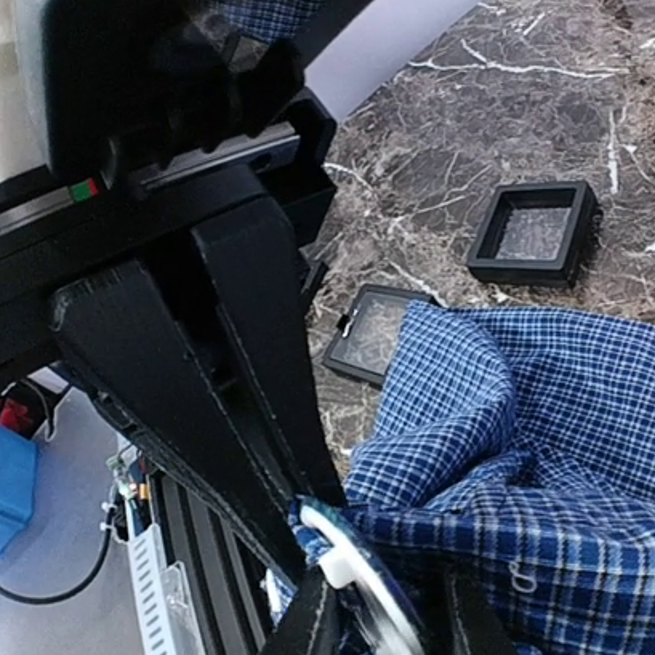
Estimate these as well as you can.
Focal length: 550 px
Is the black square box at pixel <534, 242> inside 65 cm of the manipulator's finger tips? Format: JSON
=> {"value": true}
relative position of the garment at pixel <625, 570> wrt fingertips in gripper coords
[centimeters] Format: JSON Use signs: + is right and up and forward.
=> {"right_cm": 4.7, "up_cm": -0.1, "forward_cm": 0.1}
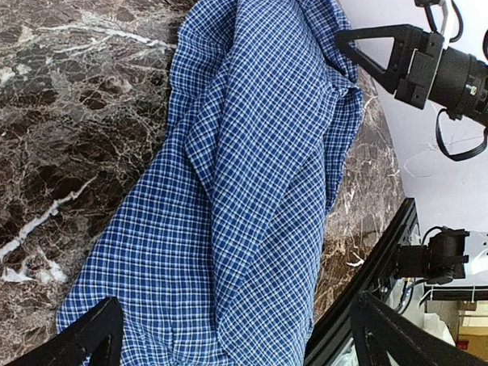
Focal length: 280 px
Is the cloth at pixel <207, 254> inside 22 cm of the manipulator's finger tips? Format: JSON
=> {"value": true}
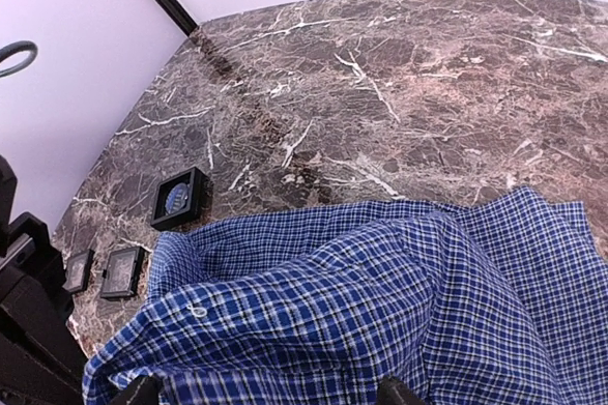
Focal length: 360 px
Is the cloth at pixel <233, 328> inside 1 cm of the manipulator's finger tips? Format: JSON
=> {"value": false}
